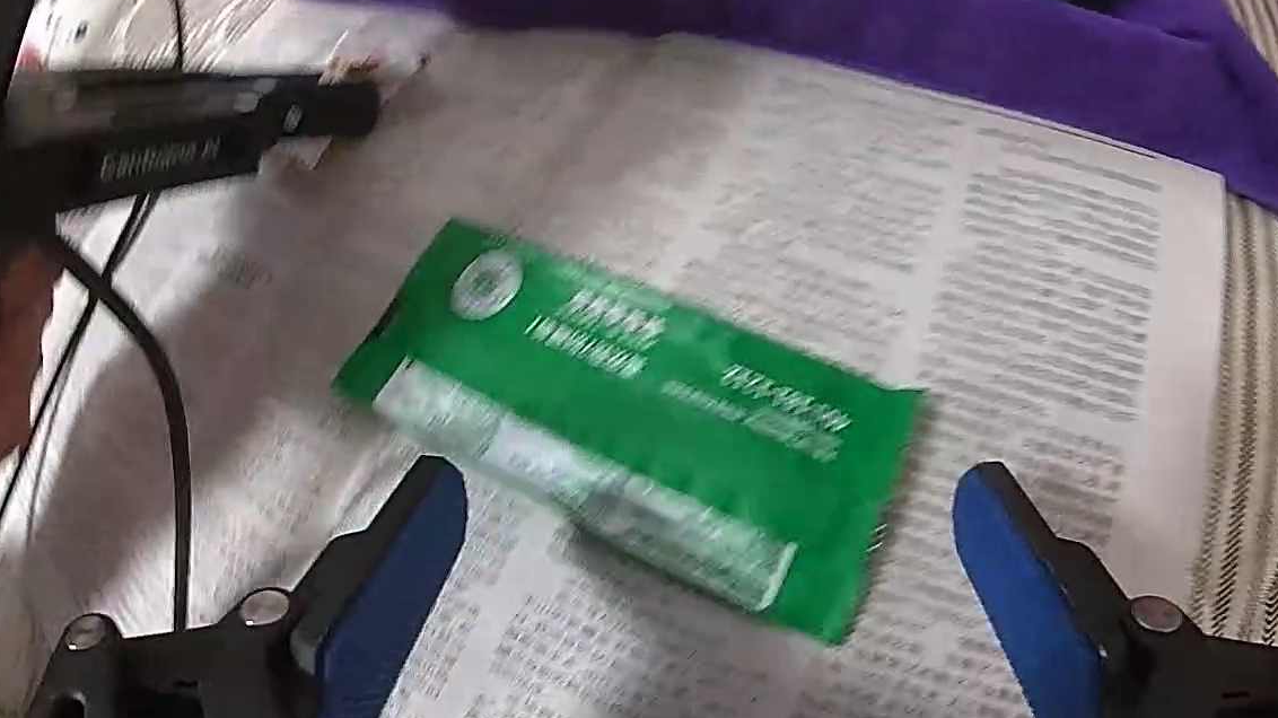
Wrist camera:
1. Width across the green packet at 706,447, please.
about 54 mm
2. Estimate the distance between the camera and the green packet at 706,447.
about 138 mm
